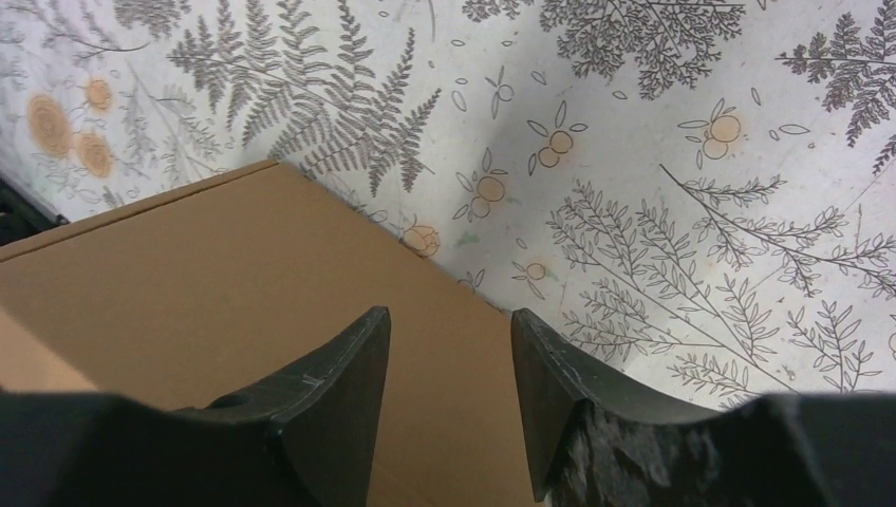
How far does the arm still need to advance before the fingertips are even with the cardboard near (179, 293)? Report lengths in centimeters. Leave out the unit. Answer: 0.8
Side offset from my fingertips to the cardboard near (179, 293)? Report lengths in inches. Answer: 3.6 left
